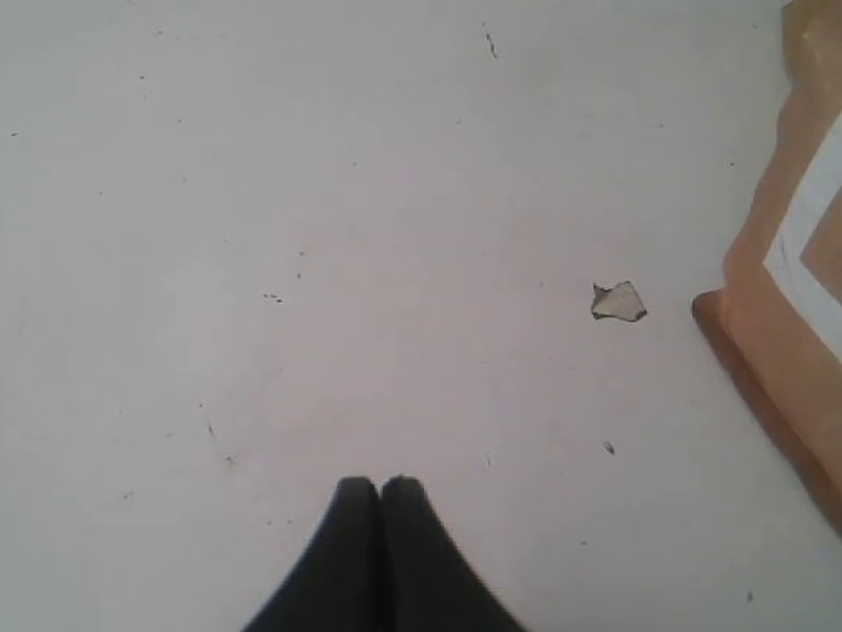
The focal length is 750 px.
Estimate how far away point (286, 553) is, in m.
0.221
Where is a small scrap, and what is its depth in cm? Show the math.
Location: (617, 299)
Endpoints: (592, 301), (641, 301)
Apparent size = 641 - 592 = 49 px
Physical size ≈ 1.7 cm
Depth = focal length × physical size / apparent size = 750 × 1.7 / 49 = 26.0 cm
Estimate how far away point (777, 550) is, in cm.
20.9
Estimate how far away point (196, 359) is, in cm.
27.6
